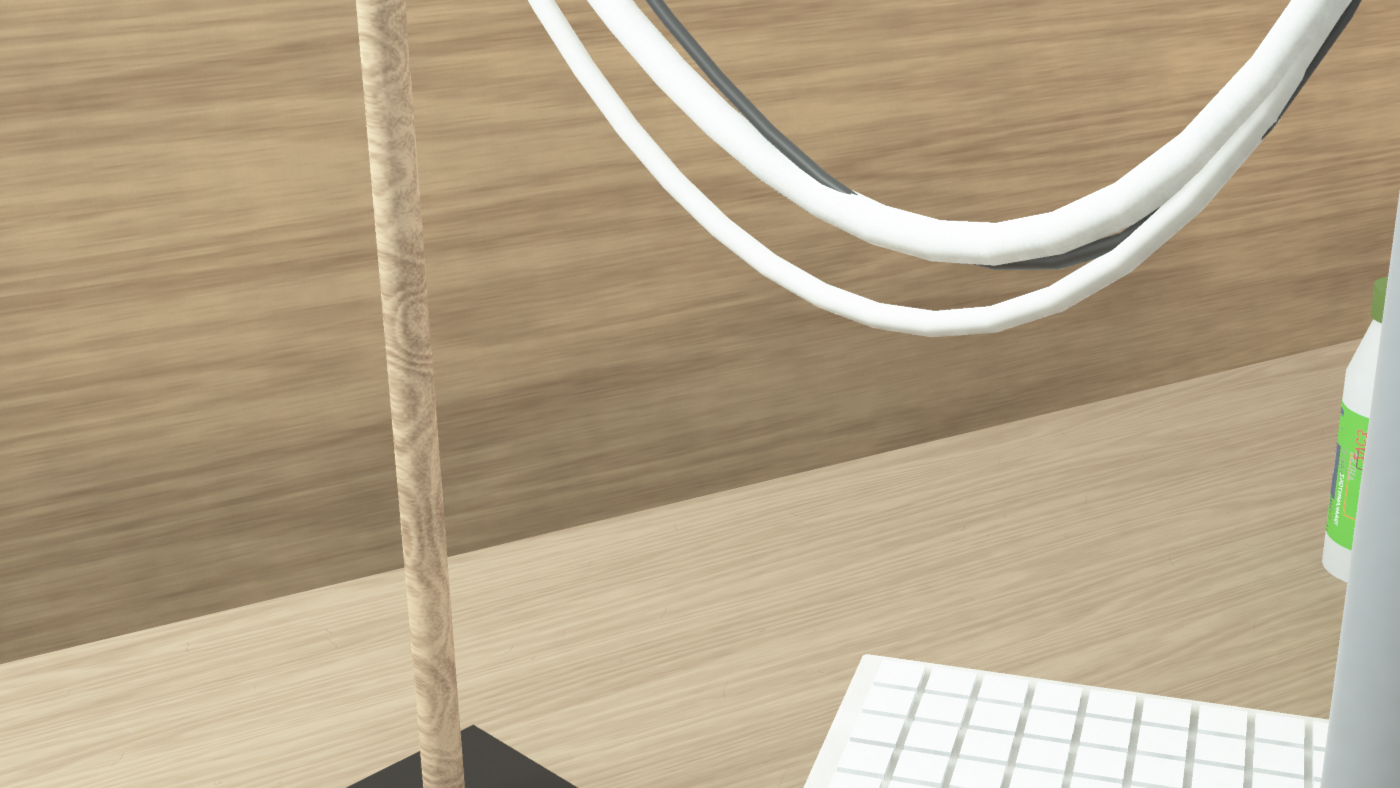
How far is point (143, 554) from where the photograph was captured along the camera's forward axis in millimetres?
834

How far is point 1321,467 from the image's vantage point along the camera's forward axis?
0.860 meters

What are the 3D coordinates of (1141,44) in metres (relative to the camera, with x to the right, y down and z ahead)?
(0.250, -0.198, 1.017)

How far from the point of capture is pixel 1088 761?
0.602m

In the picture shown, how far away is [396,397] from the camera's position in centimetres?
52.5

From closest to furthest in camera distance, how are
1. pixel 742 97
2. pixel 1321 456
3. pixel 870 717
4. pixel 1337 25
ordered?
pixel 1337 25 → pixel 742 97 → pixel 870 717 → pixel 1321 456

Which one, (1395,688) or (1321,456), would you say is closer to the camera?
(1395,688)

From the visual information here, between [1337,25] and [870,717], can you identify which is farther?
[870,717]

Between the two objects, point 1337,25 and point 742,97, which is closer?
point 1337,25

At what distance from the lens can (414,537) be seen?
54.1cm

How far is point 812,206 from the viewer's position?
388 millimetres

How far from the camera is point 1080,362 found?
1074mm

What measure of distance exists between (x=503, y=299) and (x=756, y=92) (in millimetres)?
167

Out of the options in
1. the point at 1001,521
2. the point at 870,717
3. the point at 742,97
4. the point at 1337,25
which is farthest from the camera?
the point at 1001,521

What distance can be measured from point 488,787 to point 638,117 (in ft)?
1.287

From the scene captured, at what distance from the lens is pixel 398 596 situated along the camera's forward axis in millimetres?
754

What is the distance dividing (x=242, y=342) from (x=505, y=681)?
23.3 centimetres

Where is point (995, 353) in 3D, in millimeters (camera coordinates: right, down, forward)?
(171, -23, 1040)

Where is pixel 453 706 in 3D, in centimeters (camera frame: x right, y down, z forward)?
(-7.8, 9.9, 56.7)

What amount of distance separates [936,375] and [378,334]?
1.100 feet

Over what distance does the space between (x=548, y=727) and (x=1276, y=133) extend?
0.655 meters

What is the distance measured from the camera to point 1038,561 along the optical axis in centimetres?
77.4

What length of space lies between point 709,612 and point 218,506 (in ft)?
0.841
